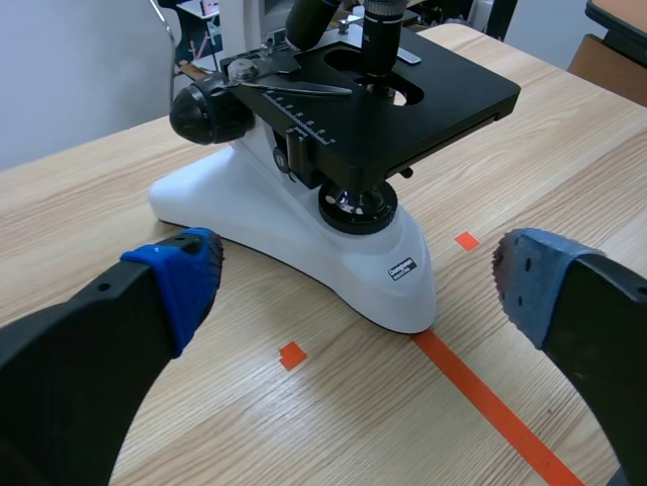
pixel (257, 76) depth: 239 millimetres.
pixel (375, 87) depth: 259 millimetres.
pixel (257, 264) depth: 386 millimetres.
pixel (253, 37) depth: 282 millimetres.
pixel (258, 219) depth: 354 millimetres.
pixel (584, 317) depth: 88 millimetres.
